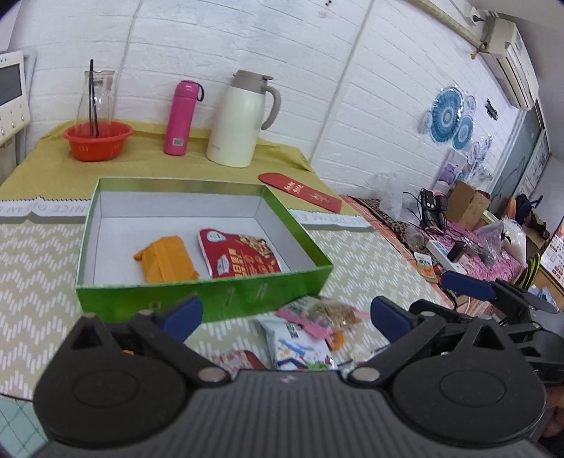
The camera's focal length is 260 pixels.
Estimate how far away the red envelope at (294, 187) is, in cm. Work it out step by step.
True span ≈ 22.5 cm
Edges: (261, 173), (341, 208)
Apparent span = √((341 − 261)² + (208 − 173)²) = 87 px
Depth = focal length × true span / apparent span = 260 × 22.5 / 87 = 67.2 cm
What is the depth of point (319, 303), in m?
0.290
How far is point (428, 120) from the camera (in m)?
1.010
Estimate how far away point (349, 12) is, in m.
0.599
